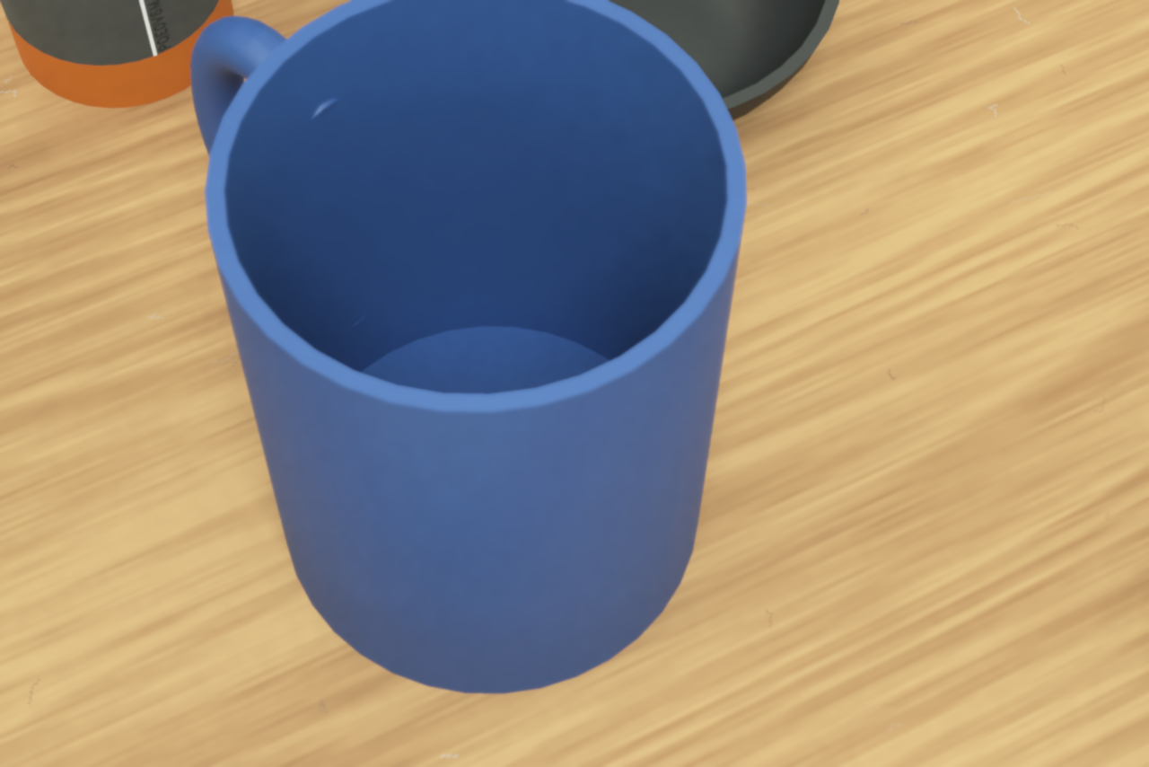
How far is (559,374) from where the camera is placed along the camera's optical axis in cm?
41.0

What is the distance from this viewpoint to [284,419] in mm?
313

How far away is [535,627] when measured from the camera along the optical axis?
0.353 metres

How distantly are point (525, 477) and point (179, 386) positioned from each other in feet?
0.433

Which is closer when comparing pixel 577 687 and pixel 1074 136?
pixel 577 687

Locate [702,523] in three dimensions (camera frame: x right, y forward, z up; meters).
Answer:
(0.026, 0.397, -0.028)

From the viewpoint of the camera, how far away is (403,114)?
350 millimetres

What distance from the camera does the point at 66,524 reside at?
1.295ft

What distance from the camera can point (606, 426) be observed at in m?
0.299

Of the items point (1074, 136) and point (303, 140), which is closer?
point (303, 140)

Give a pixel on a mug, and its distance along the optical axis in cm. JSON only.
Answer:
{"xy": [476, 275], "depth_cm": 39.8}

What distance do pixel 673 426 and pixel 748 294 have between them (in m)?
0.113

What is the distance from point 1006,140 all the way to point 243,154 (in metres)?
0.201

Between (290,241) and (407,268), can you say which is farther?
(407,268)

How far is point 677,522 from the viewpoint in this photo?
14.01 inches

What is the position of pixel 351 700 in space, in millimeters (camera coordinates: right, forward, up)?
(-43, 376, -60)

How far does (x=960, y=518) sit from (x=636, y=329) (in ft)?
0.249

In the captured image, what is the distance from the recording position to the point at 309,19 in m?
0.463
